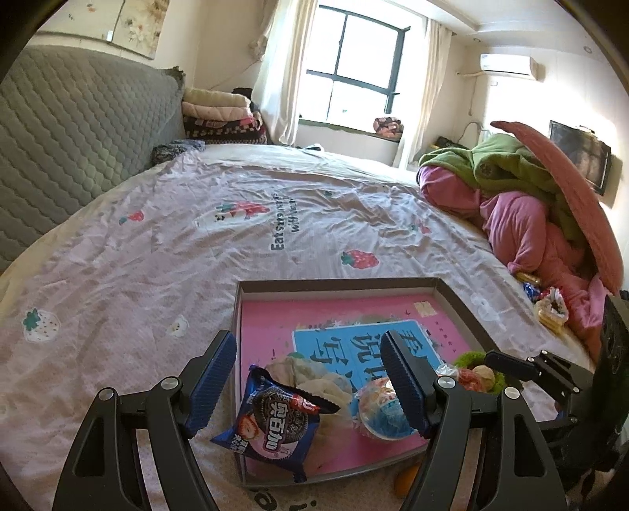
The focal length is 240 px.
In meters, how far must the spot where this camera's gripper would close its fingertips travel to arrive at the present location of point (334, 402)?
0.073

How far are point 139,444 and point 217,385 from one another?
15.1cm

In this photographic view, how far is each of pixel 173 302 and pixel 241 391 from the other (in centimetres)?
14.3

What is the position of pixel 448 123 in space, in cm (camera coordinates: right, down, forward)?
(185.7, -197.6, 244.0)

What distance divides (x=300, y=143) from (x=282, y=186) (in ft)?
7.147

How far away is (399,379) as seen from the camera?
0.089 m

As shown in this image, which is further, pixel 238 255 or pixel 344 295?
pixel 238 255

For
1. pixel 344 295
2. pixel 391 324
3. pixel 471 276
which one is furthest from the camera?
pixel 471 276

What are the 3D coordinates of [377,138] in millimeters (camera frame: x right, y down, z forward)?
(811, -1606, 2583)

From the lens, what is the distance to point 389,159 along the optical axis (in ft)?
9.077

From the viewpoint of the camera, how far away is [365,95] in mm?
2766

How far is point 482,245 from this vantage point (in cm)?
62.3

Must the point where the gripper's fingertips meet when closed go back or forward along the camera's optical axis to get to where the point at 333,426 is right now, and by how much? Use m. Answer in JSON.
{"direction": "forward", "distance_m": 0.024}

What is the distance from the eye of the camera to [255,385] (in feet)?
0.481

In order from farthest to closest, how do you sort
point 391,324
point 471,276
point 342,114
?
1. point 342,114
2. point 471,276
3. point 391,324

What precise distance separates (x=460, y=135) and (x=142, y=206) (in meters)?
3.671

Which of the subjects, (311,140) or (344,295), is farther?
(311,140)

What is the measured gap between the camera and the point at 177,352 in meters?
0.210

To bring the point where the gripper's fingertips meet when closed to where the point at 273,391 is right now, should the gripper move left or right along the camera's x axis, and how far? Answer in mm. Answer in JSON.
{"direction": "left", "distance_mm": 24}

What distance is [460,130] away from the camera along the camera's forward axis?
2.494m

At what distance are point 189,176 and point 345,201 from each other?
1.584ft

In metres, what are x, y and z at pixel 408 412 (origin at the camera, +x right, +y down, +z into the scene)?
(0.037, 0.054, 0.075)

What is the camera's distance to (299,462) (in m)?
0.119

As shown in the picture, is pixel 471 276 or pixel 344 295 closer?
pixel 344 295

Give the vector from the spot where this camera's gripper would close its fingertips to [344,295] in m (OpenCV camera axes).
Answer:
(0.046, 0.000, 0.196)

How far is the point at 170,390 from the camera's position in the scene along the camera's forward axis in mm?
67

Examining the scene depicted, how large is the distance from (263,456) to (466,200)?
0.985 m
